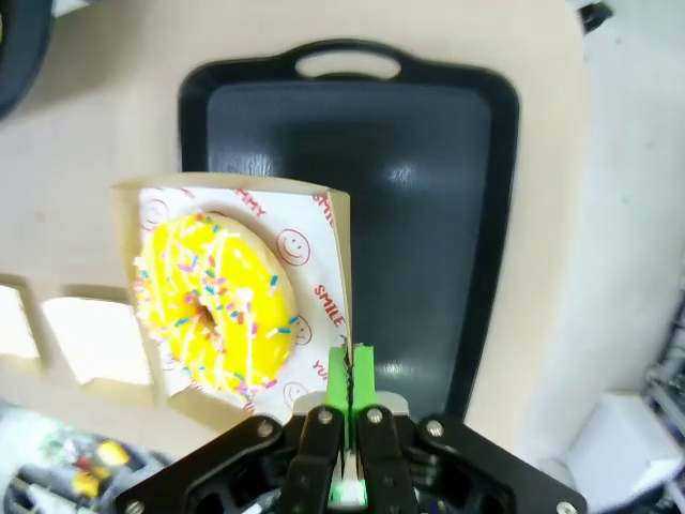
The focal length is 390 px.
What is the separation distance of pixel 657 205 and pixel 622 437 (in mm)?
967

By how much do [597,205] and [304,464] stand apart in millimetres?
1418

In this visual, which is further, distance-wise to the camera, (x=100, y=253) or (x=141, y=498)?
(x=100, y=253)

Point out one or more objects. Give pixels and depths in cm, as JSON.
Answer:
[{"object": "black tray", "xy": [428, 160], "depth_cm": 32.1}, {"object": "yellow-iced donut", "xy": [217, 306], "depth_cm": 14.6}]

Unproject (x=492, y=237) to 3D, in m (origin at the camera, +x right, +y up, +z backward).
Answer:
(0.129, 0.025, -0.327)

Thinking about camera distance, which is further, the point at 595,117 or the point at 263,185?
the point at 595,117

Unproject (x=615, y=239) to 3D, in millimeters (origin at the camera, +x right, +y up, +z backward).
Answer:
(995, 98, -1201)

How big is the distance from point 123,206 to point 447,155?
0.257 meters

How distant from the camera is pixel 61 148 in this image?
32.2 cm

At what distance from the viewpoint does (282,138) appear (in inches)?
12.53

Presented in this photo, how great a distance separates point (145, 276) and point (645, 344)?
1.909 meters

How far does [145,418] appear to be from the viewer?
1.479 feet

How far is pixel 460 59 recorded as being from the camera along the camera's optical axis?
0.935 ft

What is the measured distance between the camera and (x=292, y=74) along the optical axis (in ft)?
0.965

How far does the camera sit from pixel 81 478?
68.2 centimetres

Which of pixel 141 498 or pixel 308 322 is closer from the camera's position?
pixel 141 498

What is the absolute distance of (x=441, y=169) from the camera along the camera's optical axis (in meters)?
0.323

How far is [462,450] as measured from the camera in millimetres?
86
